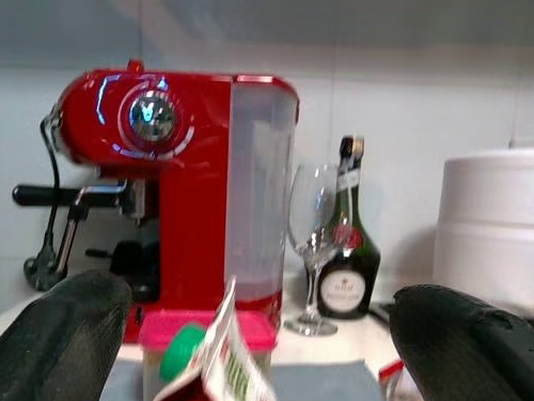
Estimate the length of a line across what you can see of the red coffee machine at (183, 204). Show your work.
Real size ≈ 32.0 cm
Edges: (14, 190), (286, 214)
Size in pixels = sqrt((286 - 14)^2 + (214 - 190)^2) = 273 px
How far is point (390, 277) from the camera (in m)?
0.659
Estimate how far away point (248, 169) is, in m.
0.435
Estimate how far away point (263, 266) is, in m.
0.461
